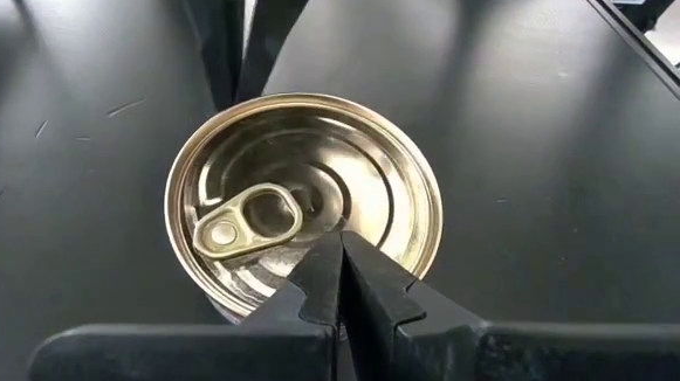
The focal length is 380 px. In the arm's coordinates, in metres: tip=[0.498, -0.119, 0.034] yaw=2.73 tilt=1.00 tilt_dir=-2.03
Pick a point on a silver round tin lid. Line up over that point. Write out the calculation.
Silver round tin lid: at (303, 144)
Going straight down, the gripper lands at: (329, 298)
Error right in the picture ≈ -0.011 m
Error up in the picture ≈ 0.039 m
Picture right, in the arm's axes = (cos(yaw), sin(yaw)) = (cos(2.73), sin(2.73)) = (-0.916, 0.400)
Picture up, in the arm's axes = (-sin(yaw), cos(yaw)) = (-0.400, -0.916)
Move = error right * picture right + error up * picture up = -0.011 * (-0.916, 0.400) + 0.039 * (-0.400, -0.916) = (-0.006, -0.040) m
Goal = tip + move = (0.498, -0.119) + (-0.006, -0.040) = (0.492, -0.159) m
Length of the move = sqrt((-0.006)^2 + (-0.040)^2) = 0.040 m
Lined up to begin with (within 0.02 m)? 0.040 >= 0.02, so no
